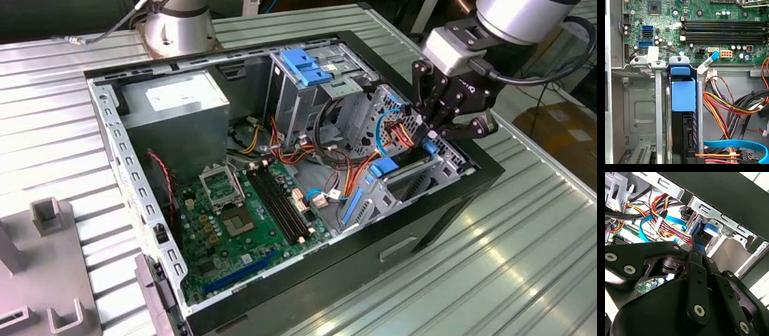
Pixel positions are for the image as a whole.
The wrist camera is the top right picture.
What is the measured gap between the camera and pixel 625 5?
0.302m

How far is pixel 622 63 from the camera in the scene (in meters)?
0.300

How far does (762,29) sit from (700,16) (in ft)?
0.338

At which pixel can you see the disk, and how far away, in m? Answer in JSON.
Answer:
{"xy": [684, 118], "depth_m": 0.172}

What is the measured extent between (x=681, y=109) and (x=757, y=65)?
211 mm

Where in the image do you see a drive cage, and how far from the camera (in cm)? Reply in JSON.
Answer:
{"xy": [673, 118], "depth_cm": 17.1}

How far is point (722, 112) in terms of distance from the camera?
0.320 meters

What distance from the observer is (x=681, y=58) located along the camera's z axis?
0.549 feet

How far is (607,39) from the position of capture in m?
0.154

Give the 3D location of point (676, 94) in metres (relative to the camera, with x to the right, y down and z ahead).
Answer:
(-0.010, 0.011, 0.168)

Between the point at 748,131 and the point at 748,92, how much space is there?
6.7cm

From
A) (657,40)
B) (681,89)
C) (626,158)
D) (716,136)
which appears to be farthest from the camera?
(716,136)

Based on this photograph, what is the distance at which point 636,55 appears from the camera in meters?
0.299

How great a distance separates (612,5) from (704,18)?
0.456ft

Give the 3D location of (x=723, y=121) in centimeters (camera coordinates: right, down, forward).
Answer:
(5.0, 5.4, 25.9)

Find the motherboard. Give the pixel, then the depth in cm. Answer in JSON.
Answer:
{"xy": [703, 16], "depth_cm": 31.6}

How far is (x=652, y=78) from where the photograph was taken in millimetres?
317

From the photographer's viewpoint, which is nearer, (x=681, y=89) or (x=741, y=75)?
(x=681, y=89)

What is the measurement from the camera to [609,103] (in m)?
0.152

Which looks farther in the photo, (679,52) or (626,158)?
(679,52)
